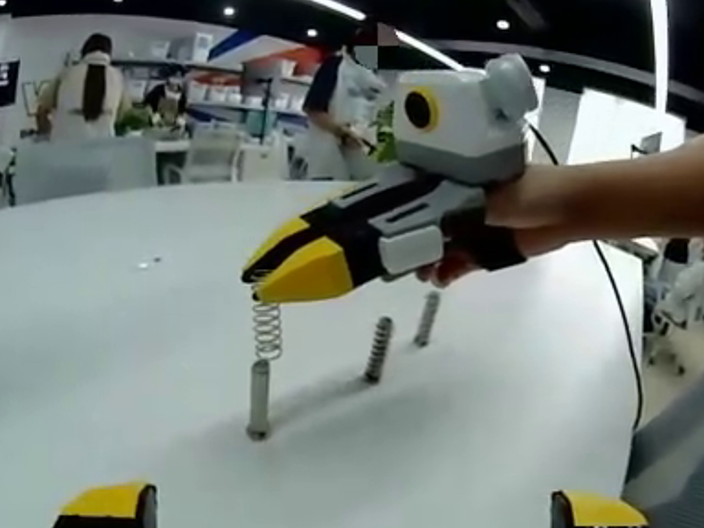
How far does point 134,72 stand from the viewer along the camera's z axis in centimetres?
393.2

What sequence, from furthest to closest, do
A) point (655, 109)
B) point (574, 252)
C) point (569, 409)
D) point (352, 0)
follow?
point (352, 0) > point (655, 109) > point (574, 252) > point (569, 409)

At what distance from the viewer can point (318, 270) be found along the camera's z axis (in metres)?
0.190

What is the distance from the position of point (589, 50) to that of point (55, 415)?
214.59 inches

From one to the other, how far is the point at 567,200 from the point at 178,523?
29.9 centimetres

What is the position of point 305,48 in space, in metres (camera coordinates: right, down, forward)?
(-0.697, -3.192, 5.062)

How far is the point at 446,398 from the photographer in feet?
1.007

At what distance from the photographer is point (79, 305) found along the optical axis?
0.350 metres

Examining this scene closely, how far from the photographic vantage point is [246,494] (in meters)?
0.188

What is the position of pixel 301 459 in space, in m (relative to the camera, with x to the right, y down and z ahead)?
(-0.033, 0.123, 0.222)

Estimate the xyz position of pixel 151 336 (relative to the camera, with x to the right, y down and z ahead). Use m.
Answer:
(-0.189, 0.063, 0.325)

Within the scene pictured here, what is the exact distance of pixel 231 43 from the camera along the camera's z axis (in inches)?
179.71

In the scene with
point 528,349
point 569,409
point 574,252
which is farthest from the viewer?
point 574,252

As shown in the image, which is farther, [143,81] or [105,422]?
[143,81]

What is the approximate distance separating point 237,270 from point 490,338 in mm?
335

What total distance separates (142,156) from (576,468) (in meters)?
1.241

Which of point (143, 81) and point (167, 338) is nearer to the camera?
point (167, 338)

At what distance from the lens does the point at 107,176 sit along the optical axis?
37.03 inches

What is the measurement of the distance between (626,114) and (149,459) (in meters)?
5.561

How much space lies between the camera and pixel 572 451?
0.252 m

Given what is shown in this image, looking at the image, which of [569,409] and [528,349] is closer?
[569,409]

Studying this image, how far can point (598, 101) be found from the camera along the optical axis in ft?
13.337

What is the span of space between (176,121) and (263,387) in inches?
152.80
